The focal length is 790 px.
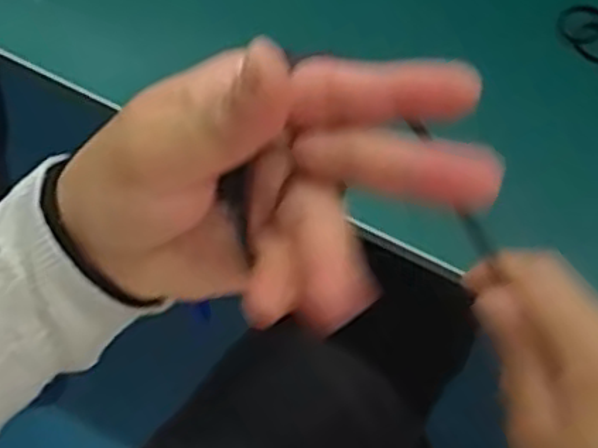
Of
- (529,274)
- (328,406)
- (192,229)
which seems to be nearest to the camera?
(192,229)

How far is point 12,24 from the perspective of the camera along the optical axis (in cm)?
51.6

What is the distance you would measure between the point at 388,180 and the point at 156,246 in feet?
0.276

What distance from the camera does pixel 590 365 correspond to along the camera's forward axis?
0.874 feet

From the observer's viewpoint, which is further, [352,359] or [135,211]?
[352,359]

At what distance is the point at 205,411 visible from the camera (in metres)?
0.542

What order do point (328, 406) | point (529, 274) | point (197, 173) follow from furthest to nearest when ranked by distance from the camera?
point (328, 406), point (529, 274), point (197, 173)

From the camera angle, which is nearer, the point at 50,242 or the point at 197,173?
the point at 197,173

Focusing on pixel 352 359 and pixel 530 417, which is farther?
pixel 352 359

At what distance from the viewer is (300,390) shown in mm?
507

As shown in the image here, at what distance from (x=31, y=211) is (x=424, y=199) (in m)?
0.137

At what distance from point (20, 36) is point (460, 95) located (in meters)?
0.373

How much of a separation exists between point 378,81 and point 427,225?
20.6 centimetres

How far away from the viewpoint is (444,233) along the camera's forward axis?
1.381 ft

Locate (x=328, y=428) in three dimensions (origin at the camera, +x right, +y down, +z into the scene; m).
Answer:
(0.019, 0.129, 0.503)

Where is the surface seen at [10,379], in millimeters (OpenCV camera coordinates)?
(-109, 59, 309)

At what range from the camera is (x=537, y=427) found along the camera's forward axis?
284 mm

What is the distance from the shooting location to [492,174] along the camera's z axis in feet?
0.716

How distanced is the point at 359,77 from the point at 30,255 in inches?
5.24

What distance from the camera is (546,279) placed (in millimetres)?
290

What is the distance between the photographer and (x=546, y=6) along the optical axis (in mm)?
446

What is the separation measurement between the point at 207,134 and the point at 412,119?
6.0 cm

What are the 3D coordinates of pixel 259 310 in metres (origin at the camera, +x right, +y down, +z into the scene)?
(-0.011, 0.023, 0.218)
